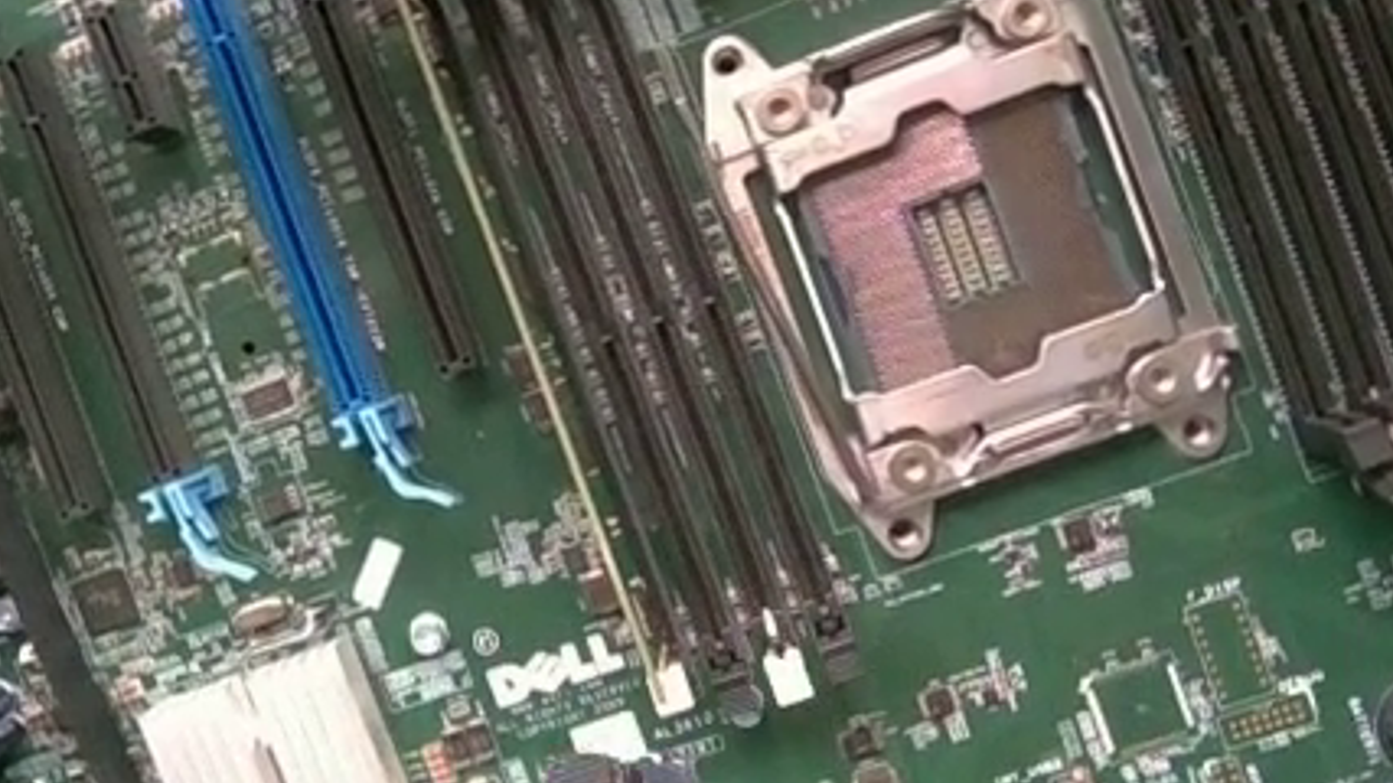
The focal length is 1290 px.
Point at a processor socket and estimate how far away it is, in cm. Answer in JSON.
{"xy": [957, 226], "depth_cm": 23.7}
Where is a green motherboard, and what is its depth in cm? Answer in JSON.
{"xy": [1133, 624], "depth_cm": 23.9}
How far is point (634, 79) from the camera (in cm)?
24.1
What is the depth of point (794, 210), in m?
0.240
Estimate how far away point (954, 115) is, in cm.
23.5
